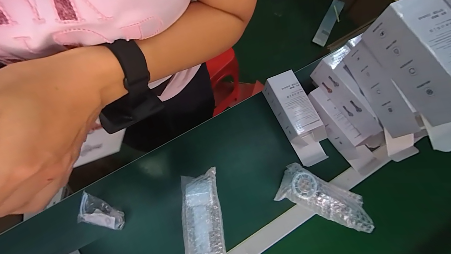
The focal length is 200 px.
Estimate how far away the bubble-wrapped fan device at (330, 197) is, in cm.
44.3
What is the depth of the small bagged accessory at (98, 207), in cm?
43.7
